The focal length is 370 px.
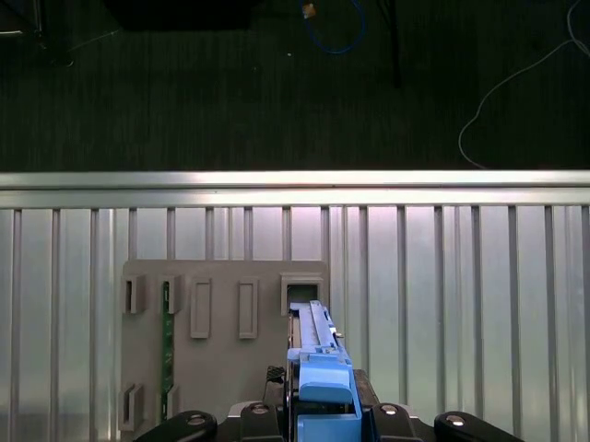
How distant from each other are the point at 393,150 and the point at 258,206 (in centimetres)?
94.5

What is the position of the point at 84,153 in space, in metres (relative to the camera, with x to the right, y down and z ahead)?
(-0.700, -0.240, 1.198)

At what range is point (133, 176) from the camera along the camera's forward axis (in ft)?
1.22

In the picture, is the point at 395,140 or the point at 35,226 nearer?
the point at 35,226

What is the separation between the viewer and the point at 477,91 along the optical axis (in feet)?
4.03

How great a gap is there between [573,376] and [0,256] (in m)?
0.61

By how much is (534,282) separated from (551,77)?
47.56 inches

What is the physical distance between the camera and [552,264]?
1.255 ft

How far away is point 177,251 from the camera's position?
1.223 feet

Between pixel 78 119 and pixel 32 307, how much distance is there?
1043 millimetres

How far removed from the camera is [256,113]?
120.9 cm

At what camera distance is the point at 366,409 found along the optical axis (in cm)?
10.9

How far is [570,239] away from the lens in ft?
1.26

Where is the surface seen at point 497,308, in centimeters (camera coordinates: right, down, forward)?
(21.2, 8.6, 37.9)

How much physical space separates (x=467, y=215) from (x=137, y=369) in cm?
37.3

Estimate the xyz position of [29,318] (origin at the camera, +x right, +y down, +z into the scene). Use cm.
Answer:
(-27.1, 9.4, 36.8)

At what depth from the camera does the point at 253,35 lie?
47.77 inches

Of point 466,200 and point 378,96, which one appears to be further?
point 378,96

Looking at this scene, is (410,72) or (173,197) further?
(410,72)

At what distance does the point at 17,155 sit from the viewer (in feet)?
3.92

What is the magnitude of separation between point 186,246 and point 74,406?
0.20 meters
